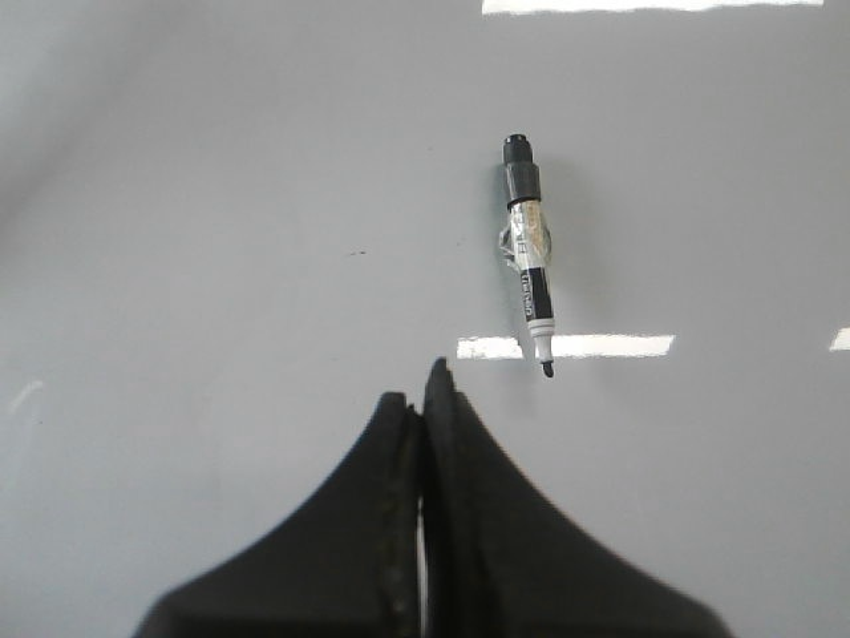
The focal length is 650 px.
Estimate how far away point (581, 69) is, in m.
0.399
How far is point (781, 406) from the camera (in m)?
0.366
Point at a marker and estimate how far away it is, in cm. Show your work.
Pixel: (526, 245)
Opposite edges: (508, 137), (547, 377)
Apparent size = √((547 − 508)² + (377 − 137)²) = 243 px
Physical size ≈ 13.6 cm
Distance = focal length × physical size / apparent size = 650 × 13.6 / 243 = 36.4 cm
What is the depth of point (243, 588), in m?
0.059
